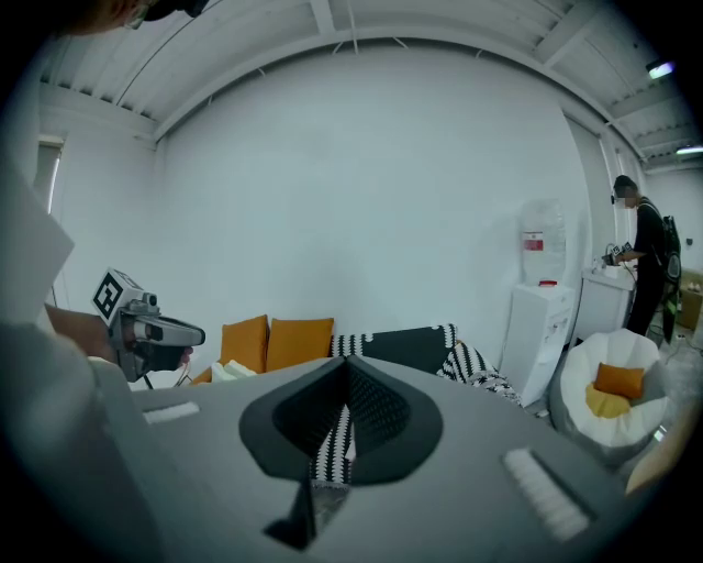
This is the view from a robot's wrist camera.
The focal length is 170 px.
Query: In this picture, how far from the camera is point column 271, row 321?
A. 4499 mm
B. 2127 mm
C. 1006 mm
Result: C. 1006 mm
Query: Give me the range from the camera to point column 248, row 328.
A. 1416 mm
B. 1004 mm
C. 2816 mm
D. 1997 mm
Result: B. 1004 mm
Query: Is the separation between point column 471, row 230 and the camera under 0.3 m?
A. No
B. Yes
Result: A. No
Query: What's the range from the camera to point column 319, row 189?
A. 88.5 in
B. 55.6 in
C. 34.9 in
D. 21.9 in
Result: C. 34.9 in
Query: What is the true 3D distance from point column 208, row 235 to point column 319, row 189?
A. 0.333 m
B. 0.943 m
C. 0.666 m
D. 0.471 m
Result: B. 0.943 m
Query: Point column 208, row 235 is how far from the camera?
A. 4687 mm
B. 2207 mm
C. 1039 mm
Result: C. 1039 mm
